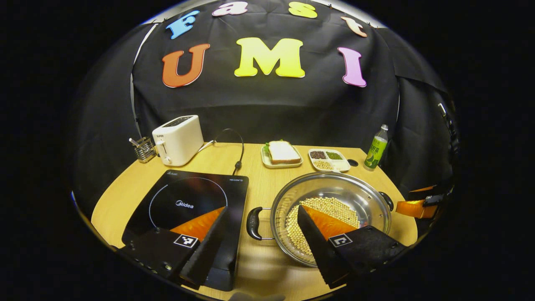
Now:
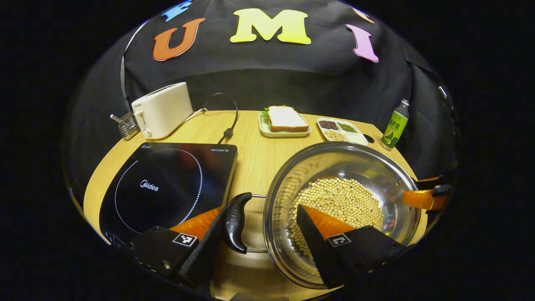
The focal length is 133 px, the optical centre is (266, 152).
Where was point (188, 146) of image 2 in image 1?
[210, 175]
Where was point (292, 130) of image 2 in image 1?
[288, 162]
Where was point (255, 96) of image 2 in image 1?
[257, 129]
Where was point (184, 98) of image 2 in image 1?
[197, 130]
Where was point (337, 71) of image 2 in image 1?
[327, 102]
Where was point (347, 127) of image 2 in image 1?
[334, 155]
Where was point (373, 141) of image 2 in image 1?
[356, 164]
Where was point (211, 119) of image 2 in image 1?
[221, 151]
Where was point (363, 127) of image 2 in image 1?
[349, 152]
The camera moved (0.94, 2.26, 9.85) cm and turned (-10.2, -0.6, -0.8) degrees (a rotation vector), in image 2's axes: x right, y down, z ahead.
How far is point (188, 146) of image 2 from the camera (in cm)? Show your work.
Same point in image 1: (210, 175)
Lens distortion: too large to triangulate
Estimated depth ≈ 22.1 cm
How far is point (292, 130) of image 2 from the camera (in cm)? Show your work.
Same point in image 1: (288, 162)
Lens distortion: small
Without the rotation = (288, 162) rotated by (10.2, 0.6, 0.8) degrees = (290, 139)
Shift in y = 139 − 130 = 9 px, too small to triangulate
Estimated depth ≈ 32.0 cm
